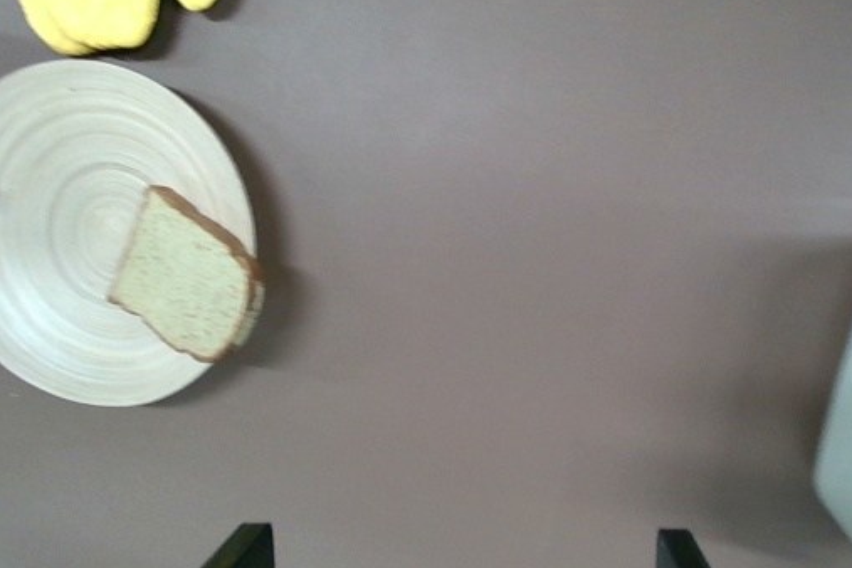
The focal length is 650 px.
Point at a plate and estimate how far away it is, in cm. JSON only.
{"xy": [69, 135], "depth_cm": 57.3}
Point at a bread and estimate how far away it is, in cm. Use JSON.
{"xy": [190, 278], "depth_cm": 55.2}
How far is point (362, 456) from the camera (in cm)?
61.0
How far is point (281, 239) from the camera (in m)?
0.589
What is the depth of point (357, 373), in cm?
59.9
